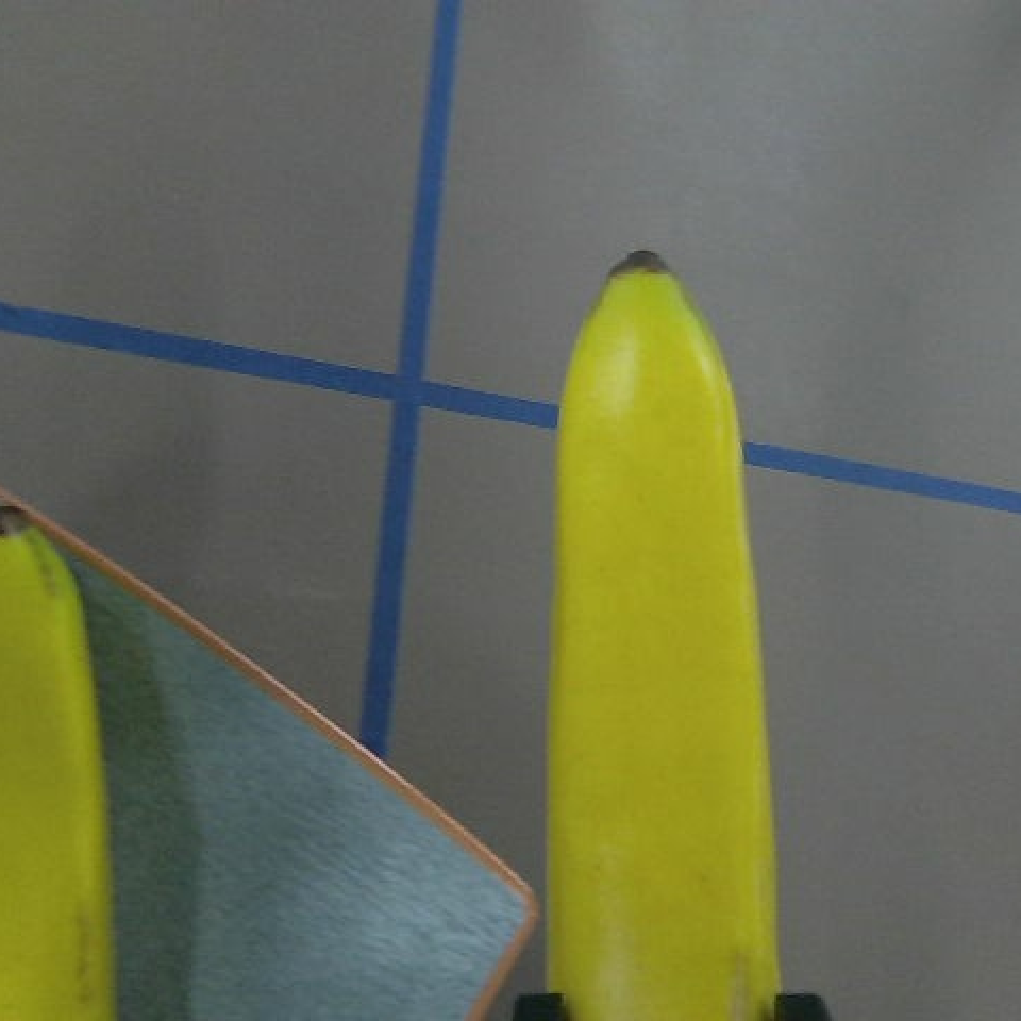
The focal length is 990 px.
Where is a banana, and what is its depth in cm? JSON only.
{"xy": [658, 756], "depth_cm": 16.4}
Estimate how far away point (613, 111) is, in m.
0.43
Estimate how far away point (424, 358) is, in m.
0.38
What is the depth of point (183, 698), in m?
0.28
